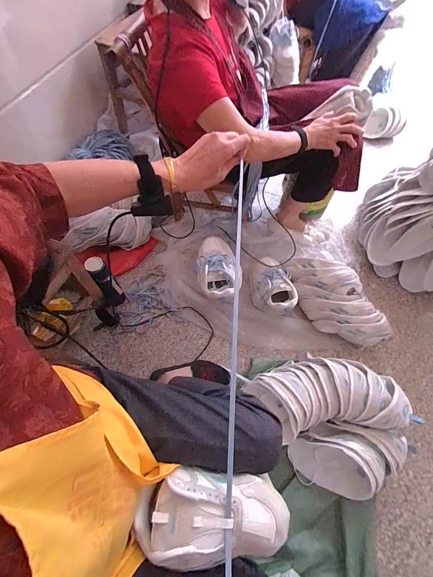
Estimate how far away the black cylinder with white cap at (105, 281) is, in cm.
86.5
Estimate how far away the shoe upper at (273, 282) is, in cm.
96.8
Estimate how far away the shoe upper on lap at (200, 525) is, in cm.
38.1
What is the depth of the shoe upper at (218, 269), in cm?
87.4
